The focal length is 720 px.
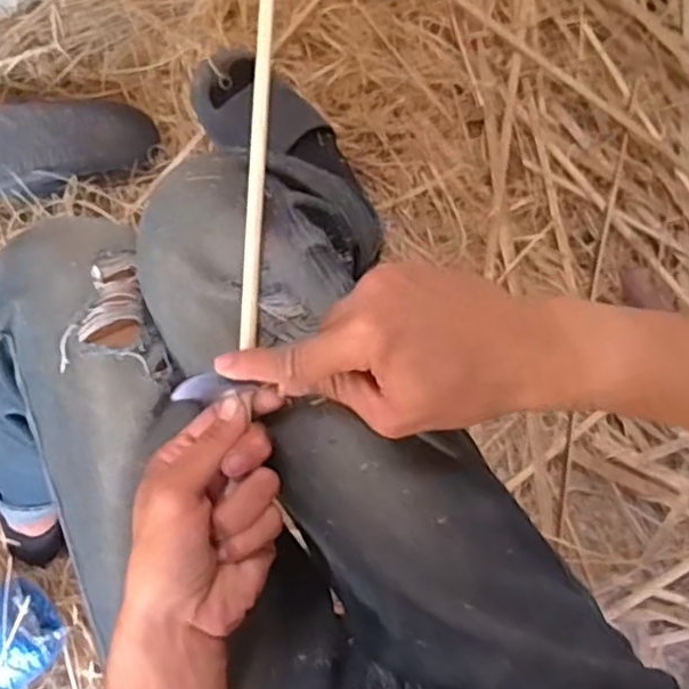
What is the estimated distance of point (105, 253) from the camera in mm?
441

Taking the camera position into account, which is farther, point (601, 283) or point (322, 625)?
point (601, 283)

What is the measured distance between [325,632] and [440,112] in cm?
68.2

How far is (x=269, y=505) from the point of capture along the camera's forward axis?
0.382 meters

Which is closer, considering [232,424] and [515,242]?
[232,424]

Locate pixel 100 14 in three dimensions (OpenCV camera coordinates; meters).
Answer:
(-0.339, -0.460, 0.980)

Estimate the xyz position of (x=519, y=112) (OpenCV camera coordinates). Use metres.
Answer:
(0.228, -0.303, 0.946)

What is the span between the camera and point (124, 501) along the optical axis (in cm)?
40.8

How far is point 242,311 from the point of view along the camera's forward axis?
0.395 meters

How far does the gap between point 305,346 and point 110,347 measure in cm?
13.4

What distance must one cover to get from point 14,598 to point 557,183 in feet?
2.650

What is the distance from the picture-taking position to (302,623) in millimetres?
498

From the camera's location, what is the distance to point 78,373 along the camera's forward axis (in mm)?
420

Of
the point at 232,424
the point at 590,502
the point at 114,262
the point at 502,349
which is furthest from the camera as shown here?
the point at 590,502

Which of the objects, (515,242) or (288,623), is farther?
(515,242)

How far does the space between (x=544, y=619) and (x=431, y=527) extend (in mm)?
97

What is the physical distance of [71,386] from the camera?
0.424m

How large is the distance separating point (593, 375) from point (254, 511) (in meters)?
0.184

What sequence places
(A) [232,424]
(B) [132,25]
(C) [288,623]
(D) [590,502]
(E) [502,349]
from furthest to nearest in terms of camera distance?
(B) [132,25] → (D) [590,502] → (C) [288,623] → (A) [232,424] → (E) [502,349]

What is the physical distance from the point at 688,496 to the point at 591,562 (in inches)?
5.23

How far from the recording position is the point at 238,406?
0.389m

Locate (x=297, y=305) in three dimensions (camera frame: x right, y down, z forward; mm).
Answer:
(-27, -22, 399)

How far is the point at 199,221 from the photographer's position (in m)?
0.396
